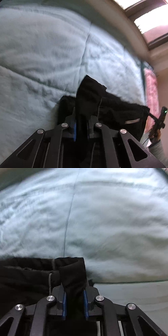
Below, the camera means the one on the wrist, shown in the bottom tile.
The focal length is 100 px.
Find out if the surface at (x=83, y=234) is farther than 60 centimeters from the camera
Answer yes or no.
no
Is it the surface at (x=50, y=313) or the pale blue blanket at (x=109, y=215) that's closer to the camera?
the surface at (x=50, y=313)
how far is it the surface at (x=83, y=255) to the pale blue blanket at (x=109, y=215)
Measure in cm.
12.6 centimeters
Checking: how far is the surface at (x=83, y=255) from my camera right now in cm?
22.9 centimeters
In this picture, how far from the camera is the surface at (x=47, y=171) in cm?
41.0 centimeters
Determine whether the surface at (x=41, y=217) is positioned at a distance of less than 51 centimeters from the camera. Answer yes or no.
yes
